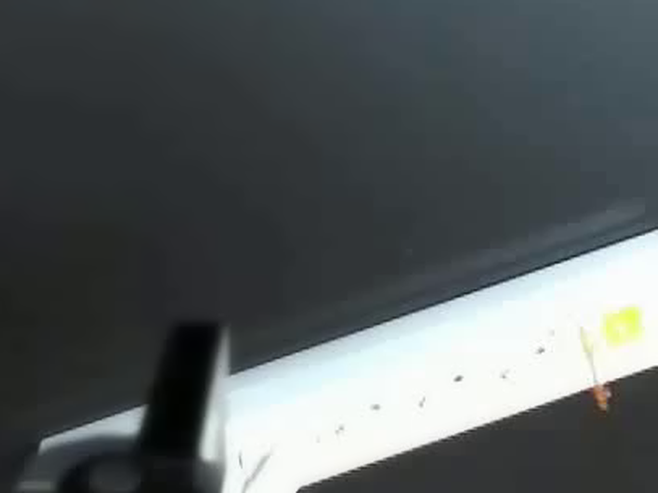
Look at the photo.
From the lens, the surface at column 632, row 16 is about 53 centimetres away.
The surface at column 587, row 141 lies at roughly 55 centimetres from the camera.
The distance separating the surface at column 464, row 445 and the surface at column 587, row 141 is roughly 17 centimetres.
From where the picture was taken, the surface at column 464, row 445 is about 62 centimetres away.
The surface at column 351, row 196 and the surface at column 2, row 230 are 16 centimetres apart.
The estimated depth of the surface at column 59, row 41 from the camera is 49 centimetres.
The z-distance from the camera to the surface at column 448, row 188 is 55 centimetres.
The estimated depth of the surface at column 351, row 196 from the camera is 54 centimetres.
